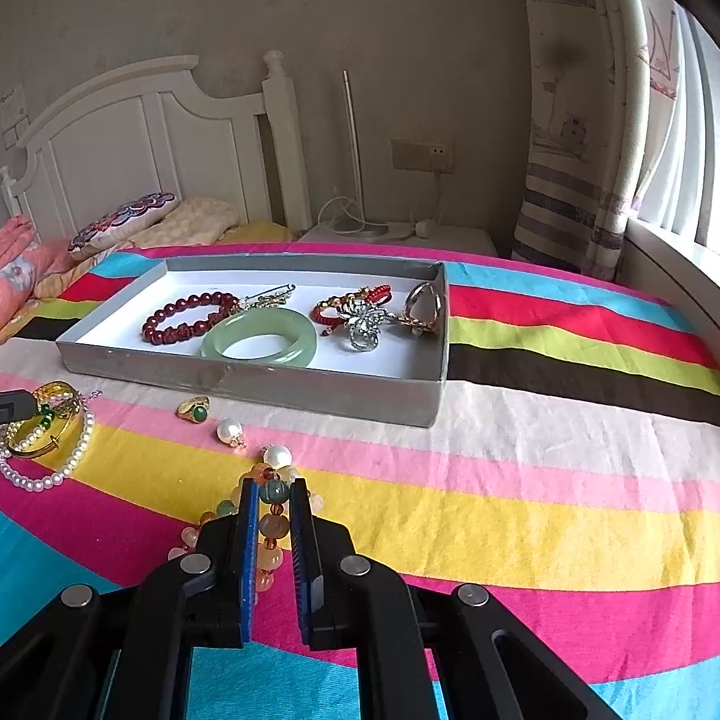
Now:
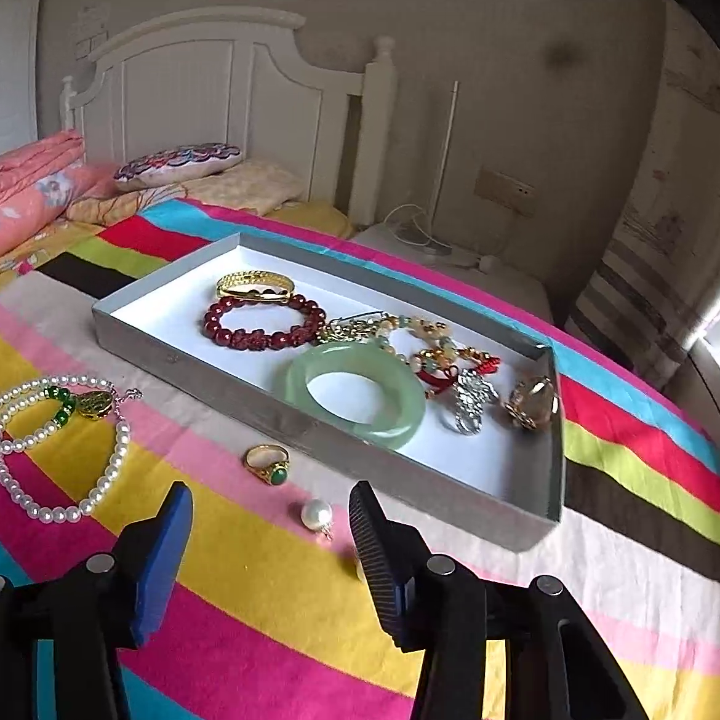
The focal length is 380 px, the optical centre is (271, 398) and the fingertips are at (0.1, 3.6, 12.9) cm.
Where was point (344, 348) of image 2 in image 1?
[246, 315]
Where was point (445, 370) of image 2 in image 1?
[340, 309]
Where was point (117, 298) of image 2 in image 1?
[75, 330]
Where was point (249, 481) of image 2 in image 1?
[181, 424]
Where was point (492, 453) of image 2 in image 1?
[393, 360]
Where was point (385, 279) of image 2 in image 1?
[290, 259]
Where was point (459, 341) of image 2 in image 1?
[356, 287]
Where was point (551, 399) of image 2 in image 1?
[433, 298]
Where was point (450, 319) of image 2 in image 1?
[346, 271]
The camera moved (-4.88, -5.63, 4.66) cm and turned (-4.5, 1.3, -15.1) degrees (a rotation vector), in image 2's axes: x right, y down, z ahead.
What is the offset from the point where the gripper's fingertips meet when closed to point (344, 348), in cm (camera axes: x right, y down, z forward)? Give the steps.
In image 1: (246, 315)
Lens distortion: small
With the camera's turn undone = (246, 315) rotated by (4.5, -1.3, 15.1) degrees = (264, 278)
Disparity in x = 264 − 344 = -80 px
Pixels from centre = 264 − 271 = -7 px
Depth = (focal length × move right − pixels from centre × move ahead) / disparity = (380 × (-4.88) − (-7) × 4.66) / (-80) = (-1854.4 − (-32.62)) / (-80) = -1821.78 / (-80) = 22.8 cm
Right of the camera ≈ 4.5 cm
Down from the camera ≈ -3.1 cm
From the fingertips = (right, down, depth) − fingertips = (4.5, -3.1, 22.8) − (0.1, 3.6, 12.9) = (4.4, -6.7, 9.9) cm
Between the fingers? no
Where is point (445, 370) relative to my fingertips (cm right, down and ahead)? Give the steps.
In image 1: (340, 309)
Lens distortion: too large to triangulate
Depth ≈ 22.9 cm
Right of the camera ≈ 11.4 cm
Down from the camera ≈ -1.9 cm
From the fingertips = (right, down, depth) − fingertips = (11.4, -1.9, 22.9) − (0.1, 3.6, 12.9) = (11.3, -5.5, 10.0) cm
Between the fingers? no
